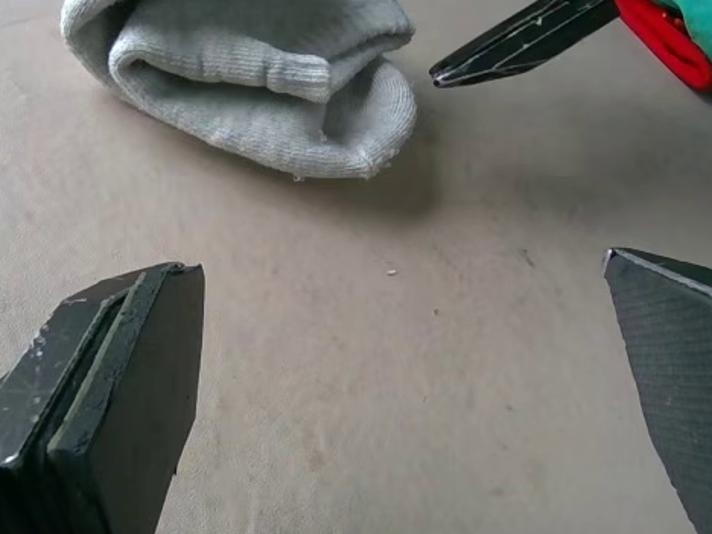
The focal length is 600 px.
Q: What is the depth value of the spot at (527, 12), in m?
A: Its depth is about 0.214m.
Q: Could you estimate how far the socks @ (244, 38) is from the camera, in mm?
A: The socks @ (244, 38) sits about 192mm away.
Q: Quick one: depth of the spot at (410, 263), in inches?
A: Roughly 8.1in.
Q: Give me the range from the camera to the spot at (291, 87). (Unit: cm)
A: 19.1cm from the camera.
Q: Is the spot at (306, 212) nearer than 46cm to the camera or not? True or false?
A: True
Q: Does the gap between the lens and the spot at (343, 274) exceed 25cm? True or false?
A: False
